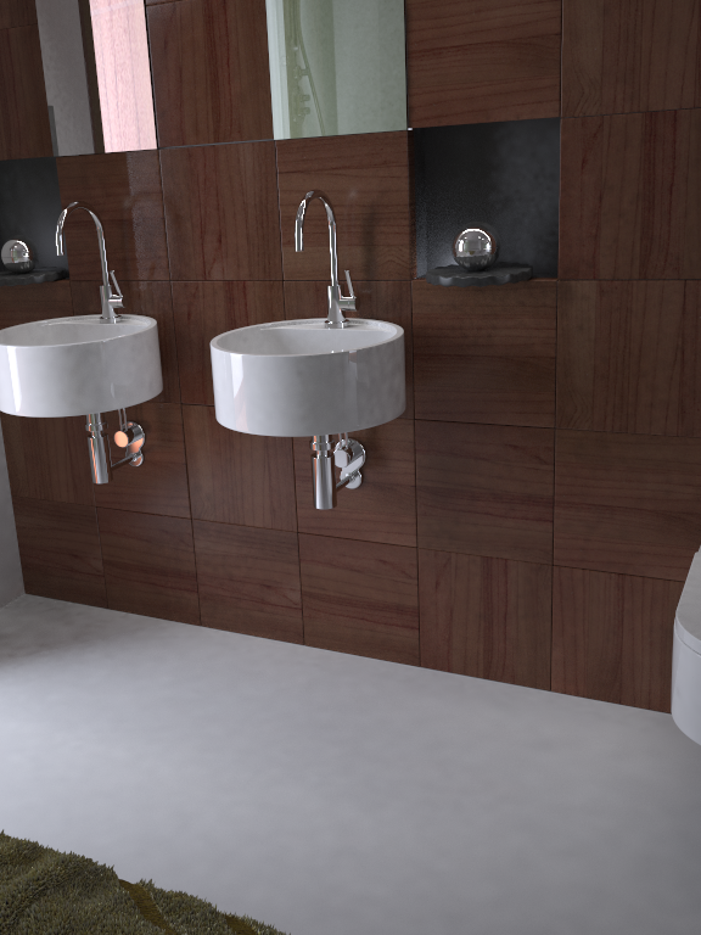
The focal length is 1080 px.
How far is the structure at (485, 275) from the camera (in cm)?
230.5
